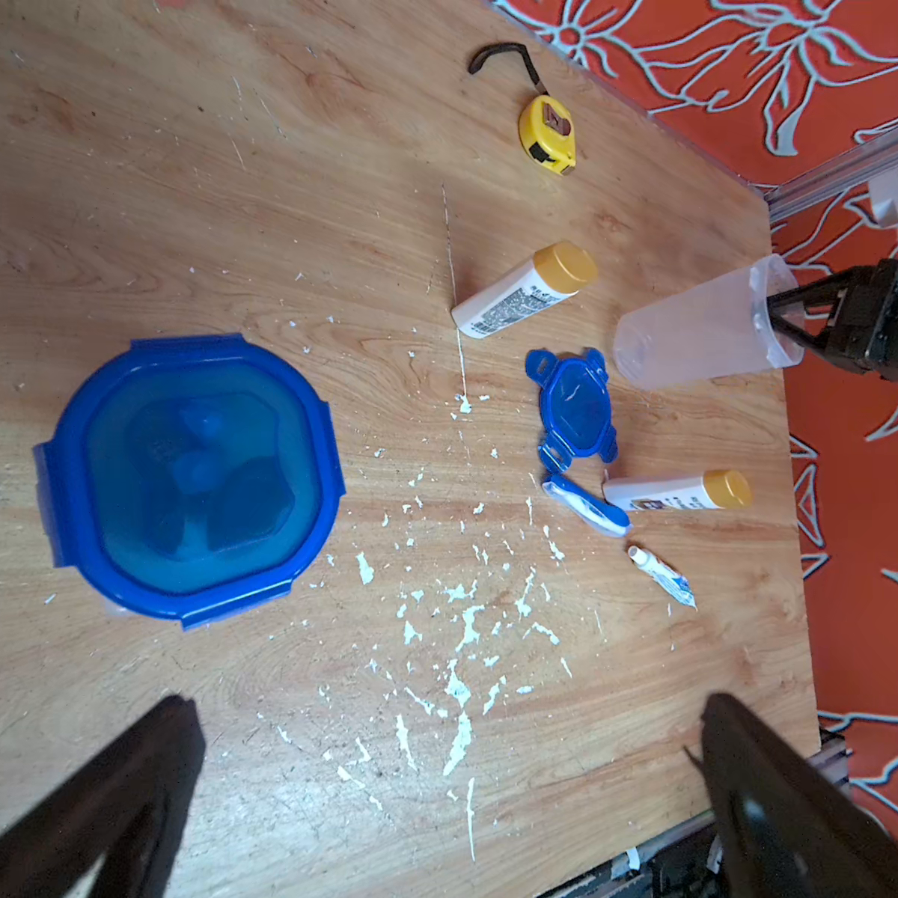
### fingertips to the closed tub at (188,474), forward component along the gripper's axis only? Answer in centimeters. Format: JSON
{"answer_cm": 7.4}

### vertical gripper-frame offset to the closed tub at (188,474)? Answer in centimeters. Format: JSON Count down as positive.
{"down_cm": -0.6}

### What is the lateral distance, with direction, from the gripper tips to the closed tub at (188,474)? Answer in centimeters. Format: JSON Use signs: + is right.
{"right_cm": -8.2}

